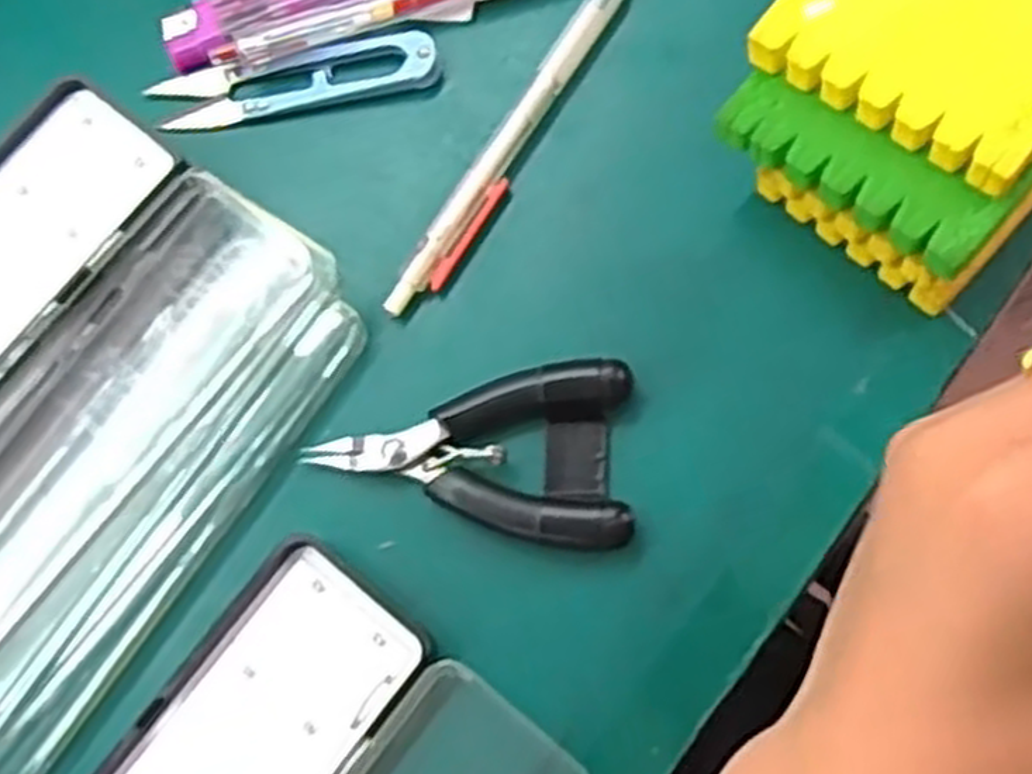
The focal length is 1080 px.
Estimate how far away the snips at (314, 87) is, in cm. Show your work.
Edge pixels: (165, 121), (442, 66)
Physical span across the view ≈ 9.7 cm
Apparent span = √((442 − 165)² + (121 − 66)²) = 282 px
Depth = focal length × physical span ÷ apparent span = 1080 × 9.7 ÷ 282 = 37.1 cm
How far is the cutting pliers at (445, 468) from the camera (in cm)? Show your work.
Edge pixels: (299, 455), (610, 455)
Physical span across the view ≈ 9.0 cm
Apparent span = 610 − 299 = 311 px
Depth = focal length × physical span ÷ apparent span = 1080 × 9.0 ÷ 311 = 31.3 cm
